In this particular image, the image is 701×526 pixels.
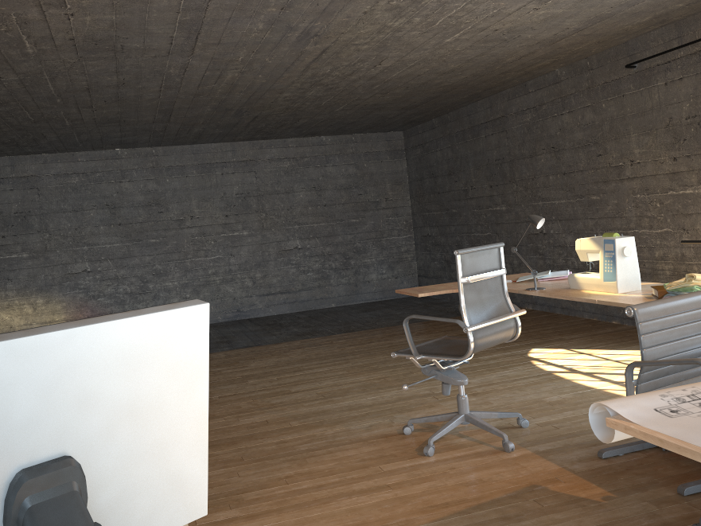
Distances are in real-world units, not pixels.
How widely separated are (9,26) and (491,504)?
3.57 meters

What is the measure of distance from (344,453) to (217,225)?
6.83 m

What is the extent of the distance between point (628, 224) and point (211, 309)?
597cm

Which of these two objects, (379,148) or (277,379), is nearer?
(277,379)

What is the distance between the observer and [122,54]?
4.75m

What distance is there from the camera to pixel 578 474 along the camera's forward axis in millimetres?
3202

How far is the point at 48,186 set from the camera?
9423mm

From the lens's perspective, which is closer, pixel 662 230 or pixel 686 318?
pixel 686 318

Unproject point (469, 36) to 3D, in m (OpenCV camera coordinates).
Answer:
(0.91, -1.73, 5.27)

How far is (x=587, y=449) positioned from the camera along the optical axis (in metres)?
3.50

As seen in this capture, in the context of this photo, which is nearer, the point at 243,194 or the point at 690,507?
the point at 690,507

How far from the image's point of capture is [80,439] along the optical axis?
86 centimetres

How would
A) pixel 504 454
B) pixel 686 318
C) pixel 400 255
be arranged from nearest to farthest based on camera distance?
pixel 686 318 < pixel 504 454 < pixel 400 255

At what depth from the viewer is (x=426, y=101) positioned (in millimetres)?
8224

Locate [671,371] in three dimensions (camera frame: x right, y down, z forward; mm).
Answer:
(1036, 347, 2337)

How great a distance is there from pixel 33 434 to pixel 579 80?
673cm

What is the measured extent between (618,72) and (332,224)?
5318mm

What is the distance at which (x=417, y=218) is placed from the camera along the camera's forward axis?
10843mm

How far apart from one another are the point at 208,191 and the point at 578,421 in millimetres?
7229

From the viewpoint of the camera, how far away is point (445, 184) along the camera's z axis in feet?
32.1

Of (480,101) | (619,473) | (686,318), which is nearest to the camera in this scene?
(686,318)

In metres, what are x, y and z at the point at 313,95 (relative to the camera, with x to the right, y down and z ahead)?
(-0.37, -1.71, 7.06)

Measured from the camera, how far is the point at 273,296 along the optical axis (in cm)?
1042
